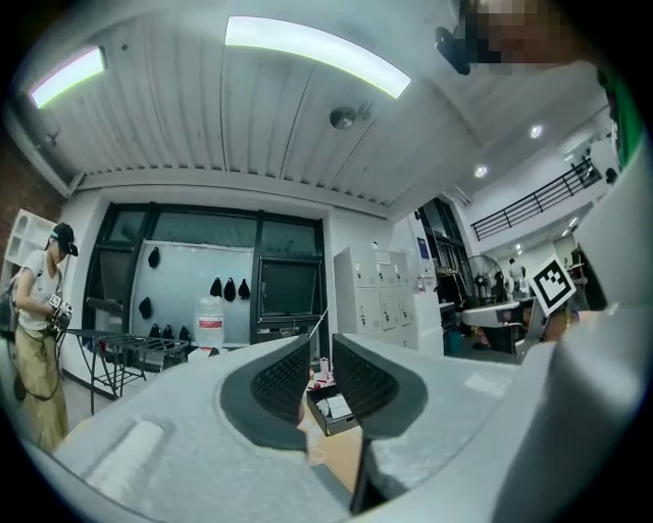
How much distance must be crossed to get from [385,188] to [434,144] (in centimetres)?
97.3

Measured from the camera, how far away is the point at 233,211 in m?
2.006

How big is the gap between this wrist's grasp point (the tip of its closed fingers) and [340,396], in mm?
622

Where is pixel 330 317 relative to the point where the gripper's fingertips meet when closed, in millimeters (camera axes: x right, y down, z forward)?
(88, 700, 1826)

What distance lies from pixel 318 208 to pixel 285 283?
3.858 feet

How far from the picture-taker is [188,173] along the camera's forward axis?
1.477m

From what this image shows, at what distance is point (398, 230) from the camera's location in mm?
2776

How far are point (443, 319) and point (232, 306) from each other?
3495 millimetres

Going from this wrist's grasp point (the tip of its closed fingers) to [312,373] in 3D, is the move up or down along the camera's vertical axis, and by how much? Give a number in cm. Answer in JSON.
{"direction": "down", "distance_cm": 124.1}

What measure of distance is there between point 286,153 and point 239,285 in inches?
66.92

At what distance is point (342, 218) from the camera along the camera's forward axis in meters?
2.304

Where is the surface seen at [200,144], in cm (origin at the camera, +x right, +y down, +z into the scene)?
(-139.2, -131.2, 123.6)

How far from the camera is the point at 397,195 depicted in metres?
2.409

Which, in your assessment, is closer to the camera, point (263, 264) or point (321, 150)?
point (321, 150)

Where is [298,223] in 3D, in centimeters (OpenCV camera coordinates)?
(-38.4, -57.5, 239.5)

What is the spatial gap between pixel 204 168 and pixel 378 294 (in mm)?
2653

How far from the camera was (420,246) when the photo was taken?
2.932m

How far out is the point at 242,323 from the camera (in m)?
1.667

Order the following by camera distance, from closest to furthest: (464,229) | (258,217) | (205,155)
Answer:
(205,155)
(258,217)
(464,229)

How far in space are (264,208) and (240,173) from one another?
59.9cm

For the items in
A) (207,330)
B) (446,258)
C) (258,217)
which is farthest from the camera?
(446,258)

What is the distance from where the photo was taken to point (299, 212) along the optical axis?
7.449ft

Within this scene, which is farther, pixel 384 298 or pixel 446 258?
pixel 446 258

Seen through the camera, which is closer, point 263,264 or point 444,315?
point 263,264

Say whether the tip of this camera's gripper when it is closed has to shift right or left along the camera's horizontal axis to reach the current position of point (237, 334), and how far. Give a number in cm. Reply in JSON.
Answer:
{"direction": "left", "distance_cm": 102.7}

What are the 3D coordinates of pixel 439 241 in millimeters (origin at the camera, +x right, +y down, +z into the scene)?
(3534, -541, 4022)

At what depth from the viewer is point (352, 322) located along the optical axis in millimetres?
1462
